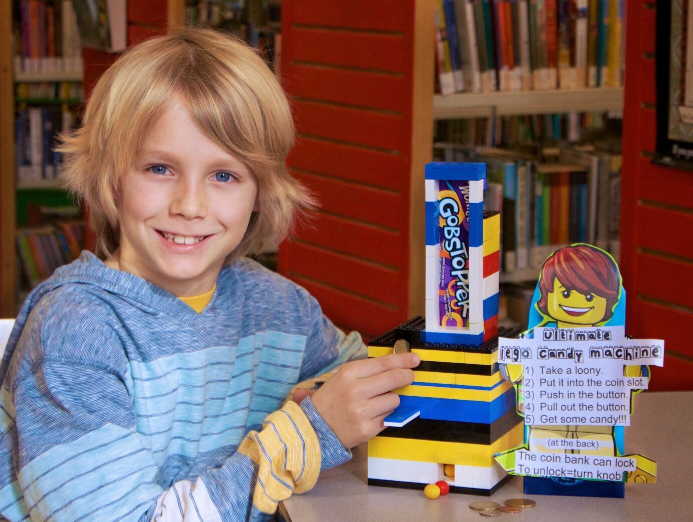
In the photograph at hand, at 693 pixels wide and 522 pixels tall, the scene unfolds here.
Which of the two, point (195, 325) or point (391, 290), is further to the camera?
point (391, 290)

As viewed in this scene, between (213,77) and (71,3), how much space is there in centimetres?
386

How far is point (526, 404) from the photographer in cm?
105

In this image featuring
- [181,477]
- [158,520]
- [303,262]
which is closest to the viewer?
[158,520]

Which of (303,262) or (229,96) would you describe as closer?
(229,96)

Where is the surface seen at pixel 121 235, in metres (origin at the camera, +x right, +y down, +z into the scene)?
(-0.28, -0.03, 1.23)

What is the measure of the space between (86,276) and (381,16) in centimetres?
169

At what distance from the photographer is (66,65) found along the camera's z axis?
191 inches

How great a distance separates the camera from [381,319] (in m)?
2.77

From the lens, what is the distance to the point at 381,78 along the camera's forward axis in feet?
8.75

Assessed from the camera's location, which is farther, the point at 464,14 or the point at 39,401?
the point at 464,14

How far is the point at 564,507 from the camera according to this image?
3.44ft

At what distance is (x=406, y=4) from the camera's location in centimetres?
253

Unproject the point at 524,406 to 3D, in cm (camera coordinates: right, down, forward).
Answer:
(19, 16, 105)

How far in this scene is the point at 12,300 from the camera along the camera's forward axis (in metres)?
4.29

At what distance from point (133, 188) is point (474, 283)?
16.3 inches

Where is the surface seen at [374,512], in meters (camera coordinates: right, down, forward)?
(0.03, 0.27, 1.04)

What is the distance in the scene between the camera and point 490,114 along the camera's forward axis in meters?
3.06

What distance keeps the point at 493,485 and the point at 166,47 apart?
2.10 feet

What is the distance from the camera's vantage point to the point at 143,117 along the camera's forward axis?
44.2 inches

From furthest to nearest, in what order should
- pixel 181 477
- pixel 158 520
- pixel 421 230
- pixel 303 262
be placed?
1. pixel 303 262
2. pixel 421 230
3. pixel 181 477
4. pixel 158 520

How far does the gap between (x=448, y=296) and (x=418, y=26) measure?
5.24ft

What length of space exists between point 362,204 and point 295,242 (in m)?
0.36
